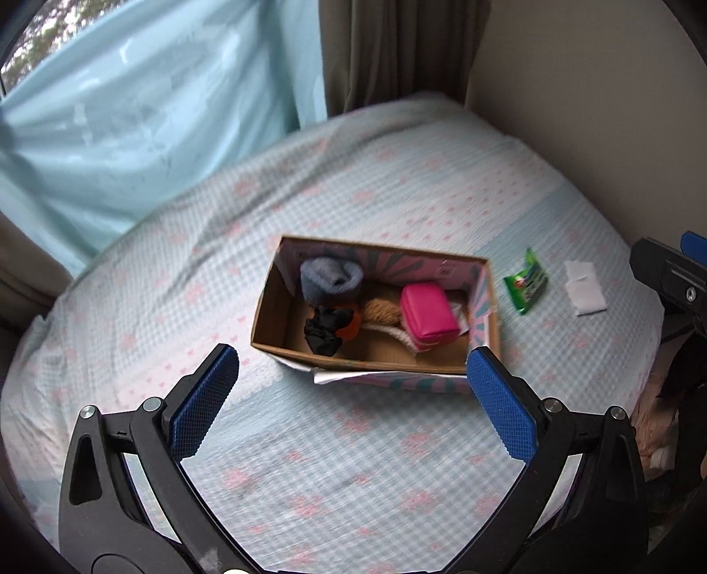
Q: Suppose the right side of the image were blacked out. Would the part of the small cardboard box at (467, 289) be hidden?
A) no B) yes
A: B
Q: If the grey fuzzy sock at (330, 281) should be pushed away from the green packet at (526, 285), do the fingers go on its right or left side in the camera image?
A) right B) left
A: A
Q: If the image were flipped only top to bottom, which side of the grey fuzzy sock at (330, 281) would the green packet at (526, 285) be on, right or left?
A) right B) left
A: A
